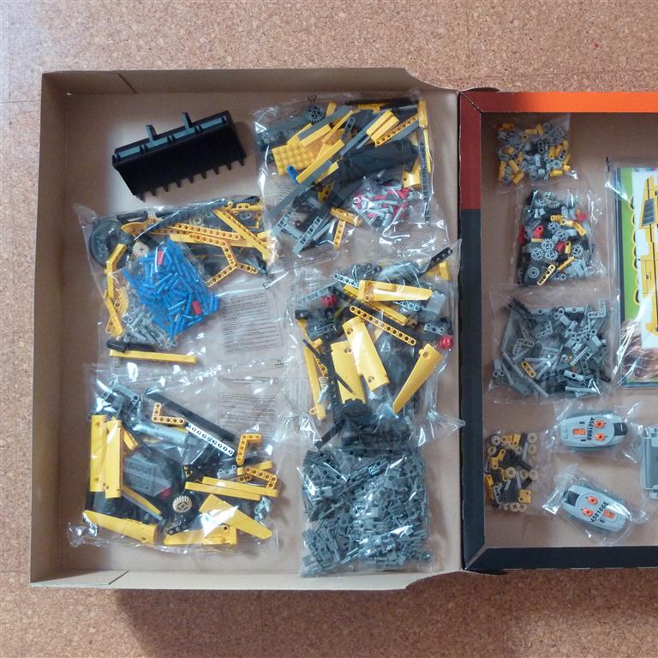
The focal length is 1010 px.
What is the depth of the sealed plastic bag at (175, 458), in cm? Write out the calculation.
Edge pixels: (87, 481), (281, 481)
True size ≈ 22.7 cm
Size in the image = 281 - 87 = 194 px
Distance from the camera = focal length · true size / size in the image = 1010 · 22.7 / 194 = 118.2 cm
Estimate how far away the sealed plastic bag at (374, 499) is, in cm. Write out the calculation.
Edge pixels: (361, 402), (361, 571)
True size ≈ 19.8 cm
Size in the image = 571 - 402 = 169 px
Distance from the camera = focal length · true size / size in the image = 1010 · 19.8 / 169 = 118.3 cm
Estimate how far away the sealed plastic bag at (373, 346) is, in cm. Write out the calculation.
Edge pixels: (373, 263), (373, 437)
True size ≈ 20.5 cm
Size in the image = 437 - 263 = 174 px
Distance from the camera = focal length · true size / size in the image = 1010 · 20.5 / 174 = 119.0 cm
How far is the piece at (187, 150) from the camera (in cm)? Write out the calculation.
Edge pixels: (114, 169), (236, 126)
True size ≈ 15.5 cm
Size in the image = √((236 - 114)² + (169 - 126)²) = 129 px
Distance from the camera = focal length · true size / size in the image = 1010 · 15.5 / 129 = 121.4 cm
